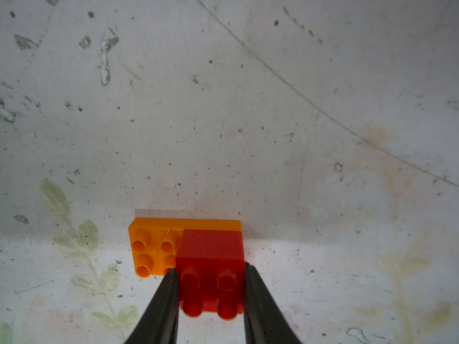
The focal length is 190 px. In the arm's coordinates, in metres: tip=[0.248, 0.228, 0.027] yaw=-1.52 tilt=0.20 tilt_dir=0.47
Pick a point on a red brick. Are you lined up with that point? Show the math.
Red brick: at (209, 253)
Where the gripper would land: (209, 278)
Gap right in the picture ≈ 0.000 m
Gap up in the picture ≈ 0.015 m
Picture right, in the arm's axes = (cos(yaw), sin(yaw)) = (cos(-1.52), sin(-1.52)) = (0.051, -0.999)
Picture up, in the arm's axes = (-sin(yaw), cos(yaw)) = (0.999, 0.051)
Move = gap right · picture right + gap up · picture up = 0.000 · (0.051, -0.999) + 0.015 · (0.999, 0.051) = (0.015, 0.001) m
Target = tip + move = (0.248, 0.228) + (0.015, 0.001) = (0.263, 0.229) m
Distance to move = √(0.015² + 0.001²) = 0.015 m
Lined up (within 0.02 m)? 0.015 < 0.02, so yes
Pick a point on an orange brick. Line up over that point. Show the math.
Orange brick: at (149, 247)
Where the gripper would land: (209, 278)
Gap right in the picture ≈ -0.036 m
Gap up in the picture ≈ 0.004 m
Picture right, in the arm's axes = (cos(yaw), sin(yaw)) = (cos(-1.52), sin(-1.52)) = (0.051, -0.999)
Picture up, in the arm's axes = (-sin(yaw), cos(yaw)) = (0.999, 0.051)
Move = gap right · picture right + gap up · picture up = -0.036 · (0.051, -0.999) + 0.004 · (0.999, 0.051) = (0.002, 0.036) m
Target = tip + move = (0.248, 0.228) + (0.002, 0.036) = (0.250, 0.264) m
Distance to move = √(0.002² + 0.036²) = 0.036 m
Lined up already (within 0.02 m)? 0.036 ≥ 0.02, so no
